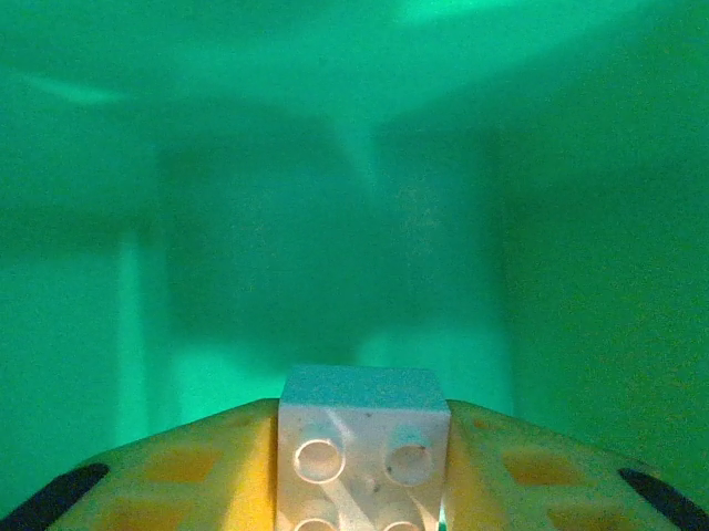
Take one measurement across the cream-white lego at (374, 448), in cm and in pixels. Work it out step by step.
True size ~ 3.2 cm
Edges: (277, 447), (446, 450)
Size in pixels = sqrt((446 - 277)**2 + (450 - 447)**2) = 169 px
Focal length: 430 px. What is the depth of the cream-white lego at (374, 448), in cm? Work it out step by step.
Distance from the camera = focal length * true size / size in pixels = 430 * 3.2 / 169 = 8.1 cm
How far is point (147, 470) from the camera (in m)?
0.064
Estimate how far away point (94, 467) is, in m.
0.062
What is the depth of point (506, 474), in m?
0.061
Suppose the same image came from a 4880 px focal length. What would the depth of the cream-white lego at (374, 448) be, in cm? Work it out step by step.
Distance from the camera = focal length * true size / size in pixels = 4880 * 3.2 / 169 = 92.4 cm
